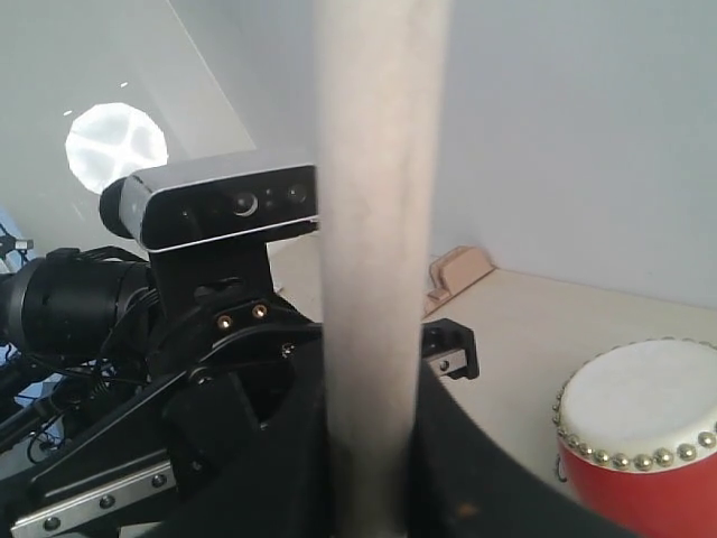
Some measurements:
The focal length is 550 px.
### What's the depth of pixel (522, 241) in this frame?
roughly 79.0 centimetres

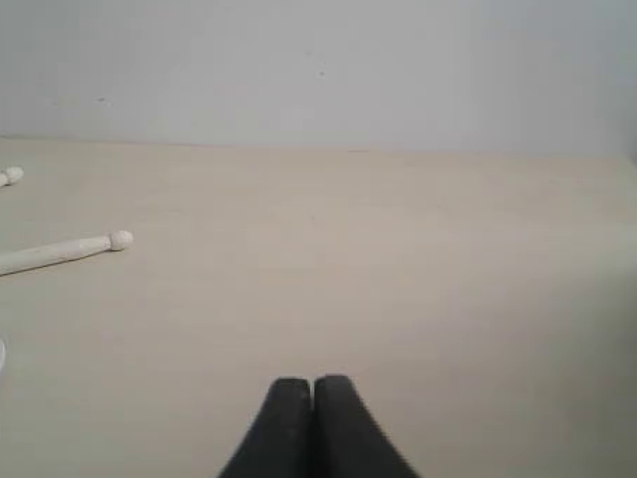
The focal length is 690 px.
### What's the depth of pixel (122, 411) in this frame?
roughly 37.0 centimetres

